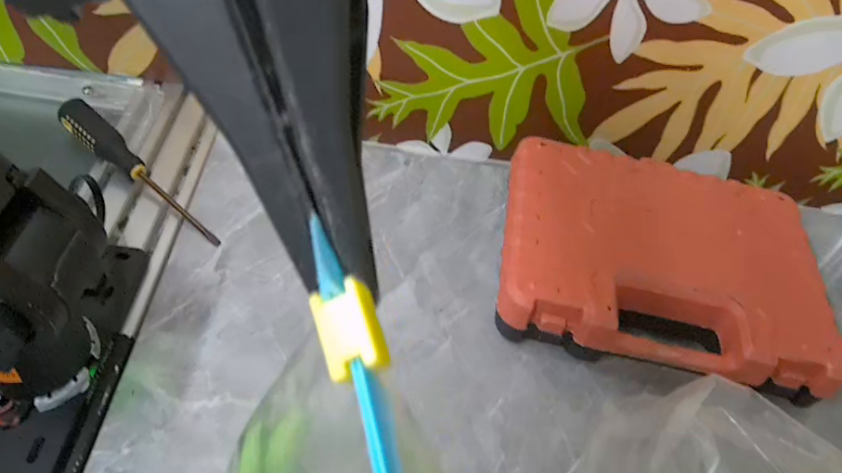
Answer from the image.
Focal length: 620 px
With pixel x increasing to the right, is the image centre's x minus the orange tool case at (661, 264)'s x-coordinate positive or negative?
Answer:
Negative.
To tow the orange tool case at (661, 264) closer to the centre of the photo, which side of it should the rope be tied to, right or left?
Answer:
Left.
